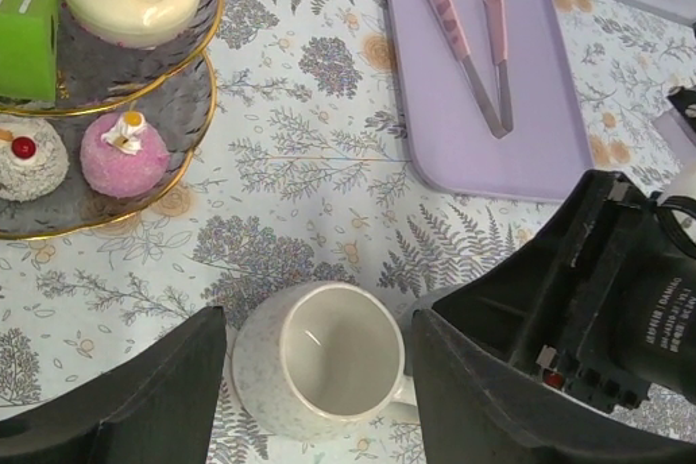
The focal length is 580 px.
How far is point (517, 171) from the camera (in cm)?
55.6
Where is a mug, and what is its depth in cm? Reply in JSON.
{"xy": [319, 378], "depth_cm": 40.5}
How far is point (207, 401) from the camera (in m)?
0.130
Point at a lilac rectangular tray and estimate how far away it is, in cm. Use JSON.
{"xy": [529, 165], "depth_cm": 56.7}
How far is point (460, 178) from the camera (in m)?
0.524
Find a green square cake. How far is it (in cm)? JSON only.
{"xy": [12, 7], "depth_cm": 23.9}
